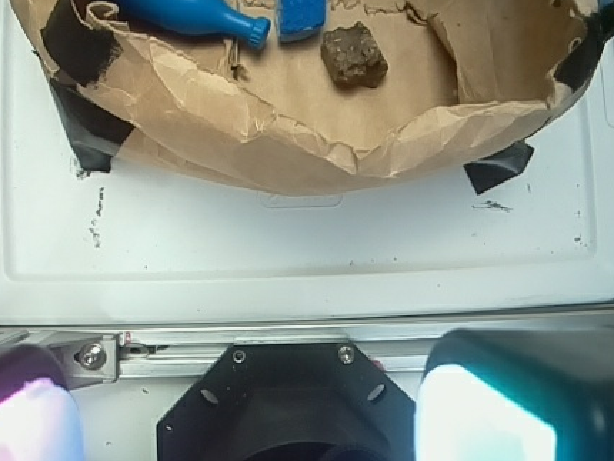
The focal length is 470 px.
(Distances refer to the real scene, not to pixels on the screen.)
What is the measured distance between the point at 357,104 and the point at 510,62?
0.094m

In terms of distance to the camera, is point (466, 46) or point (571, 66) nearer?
point (571, 66)

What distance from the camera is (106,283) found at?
0.261 meters

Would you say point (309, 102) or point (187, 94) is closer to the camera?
point (187, 94)

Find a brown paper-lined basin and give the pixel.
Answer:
(267, 150)

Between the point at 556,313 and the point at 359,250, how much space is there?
0.126m

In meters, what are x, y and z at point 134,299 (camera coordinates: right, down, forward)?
(-0.098, 0.040, 0.263)

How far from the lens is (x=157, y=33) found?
264 millimetres

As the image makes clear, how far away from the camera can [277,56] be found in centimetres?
27.3

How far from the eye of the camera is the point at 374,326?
0.280m

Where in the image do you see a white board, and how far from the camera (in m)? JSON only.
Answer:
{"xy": [297, 251], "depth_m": 0.276}

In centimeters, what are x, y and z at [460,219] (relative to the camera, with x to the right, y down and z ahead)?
(9.0, -0.7, 29.0)

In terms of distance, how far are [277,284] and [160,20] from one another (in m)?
0.165

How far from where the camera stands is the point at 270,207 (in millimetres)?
274

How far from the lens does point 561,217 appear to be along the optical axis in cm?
29.9

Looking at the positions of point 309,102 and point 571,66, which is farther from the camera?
point 309,102

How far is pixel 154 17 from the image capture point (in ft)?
0.822

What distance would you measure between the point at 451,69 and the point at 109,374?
0.269 meters

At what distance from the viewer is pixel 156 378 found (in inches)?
10.48
